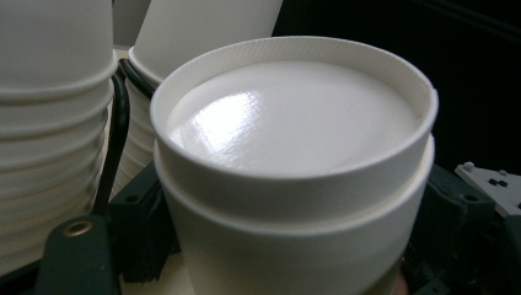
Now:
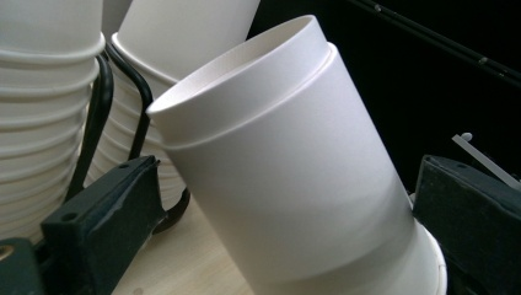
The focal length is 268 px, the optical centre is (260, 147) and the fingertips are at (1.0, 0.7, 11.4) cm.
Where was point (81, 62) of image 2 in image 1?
[93, 87]
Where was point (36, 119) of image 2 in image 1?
[50, 154]
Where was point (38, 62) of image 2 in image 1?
[46, 96]
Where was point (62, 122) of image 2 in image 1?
[78, 152]
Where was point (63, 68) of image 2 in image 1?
[72, 98]
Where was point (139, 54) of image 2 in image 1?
[155, 70]
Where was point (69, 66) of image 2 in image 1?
[80, 95]
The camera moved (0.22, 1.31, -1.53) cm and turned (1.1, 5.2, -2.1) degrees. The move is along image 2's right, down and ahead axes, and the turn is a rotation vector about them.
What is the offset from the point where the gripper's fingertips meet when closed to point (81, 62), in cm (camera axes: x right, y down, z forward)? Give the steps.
Match in image 1: (93, 87)
Lens distortion: small
With the camera's turn undone = (93, 87) rotated by (-1.1, -5.2, 2.1) degrees = (60, 82)
Disparity in x = 60 - 81 = -21 px
Pixels from centre = 60 - 260 = -200 px
Depth = (focal length * move right - pixels from centre * move ahead) / disparity = (268 * 0.22 - (-200) * (-1.53)) / (-21) = (58.96 - 306) / (-21) = -247.04 / (-21) = 11.8 cm
Right of the camera = (x - centre x) * depth / focal length = (81 - 260) * 11.8 / 268 = -7.9 cm
Down from the camera = (y - centre y) * depth / focal length = (62 - 147) * 11.8 / 268 = -3.7 cm
Offset = (right, down, depth) - fingertips = (-7.9, -3.7, 11.8) - (1.0, 0.7, 11.4) = (-8.9, -4.4, 0.4) cm
Is that point where the fingertips would close? no
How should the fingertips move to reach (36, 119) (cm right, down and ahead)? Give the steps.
Match in image 1: (50, 154)
Lens distortion: small
With the camera's turn undone = (50, 154) rotated by (-1.1, -5.2, 2.1) degrees = (7, 151)
Disparity in y = 151 - 119 = 32 px
Pixels from centre = 151 - 147 = 4 px
Depth = (focal length * move down - pixels from centre * move ahead) / disparity = (268 * 1.31 - 4 * (-1.53)) / 32 = (351.08 - (-6.12)) / 32 = 357.2 / 32 = 11.2 cm
Right of the camera = (x - centre x) * depth / focal length = (36 - 260) * 11.2 / 268 = -9.4 cm
Down from the camera = (y - centre y) * depth / focal length = (119 - 147) * 11.2 / 268 = -1.2 cm
Offset = (right, down, depth) - fingertips = (-9.4, -1.2, 11.2) - (1.0, 0.7, 11.4) = (-10.4, -1.9, -0.2) cm
Is that point where the fingertips would close? no
